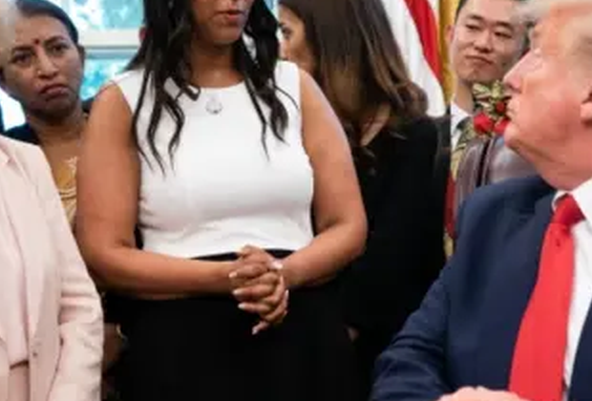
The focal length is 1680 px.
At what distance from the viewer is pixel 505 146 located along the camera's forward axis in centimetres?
263

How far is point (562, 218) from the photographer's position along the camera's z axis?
89.1 inches

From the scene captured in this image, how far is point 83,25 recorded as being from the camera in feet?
20.8

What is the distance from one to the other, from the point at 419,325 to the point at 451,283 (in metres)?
0.08

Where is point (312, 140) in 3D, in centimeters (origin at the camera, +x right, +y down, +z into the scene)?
(3, -12, 333)

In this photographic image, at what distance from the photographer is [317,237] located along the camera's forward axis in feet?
10.6

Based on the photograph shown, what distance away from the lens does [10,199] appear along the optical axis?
2962 mm

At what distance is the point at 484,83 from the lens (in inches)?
164

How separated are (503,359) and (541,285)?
0.11 m

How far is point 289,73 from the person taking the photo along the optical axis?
11.1 ft

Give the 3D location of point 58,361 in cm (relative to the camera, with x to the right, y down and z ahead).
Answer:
(-41, 28, 293)

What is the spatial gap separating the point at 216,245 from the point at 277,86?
0.37 metres

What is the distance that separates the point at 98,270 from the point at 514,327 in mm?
1143

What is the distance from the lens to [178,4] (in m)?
3.31

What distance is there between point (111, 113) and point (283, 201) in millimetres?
372

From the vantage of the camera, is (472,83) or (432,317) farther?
(472,83)

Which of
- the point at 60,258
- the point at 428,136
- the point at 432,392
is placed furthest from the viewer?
the point at 428,136

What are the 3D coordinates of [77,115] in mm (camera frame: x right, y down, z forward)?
(-527, -205, 4055)

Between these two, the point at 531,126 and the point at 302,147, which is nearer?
the point at 531,126

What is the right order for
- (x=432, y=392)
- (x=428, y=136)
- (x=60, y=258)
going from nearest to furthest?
(x=432, y=392) < (x=60, y=258) < (x=428, y=136)

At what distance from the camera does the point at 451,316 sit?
7.69 feet

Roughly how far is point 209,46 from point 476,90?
31.2 inches

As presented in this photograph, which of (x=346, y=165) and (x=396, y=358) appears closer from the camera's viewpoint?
(x=396, y=358)
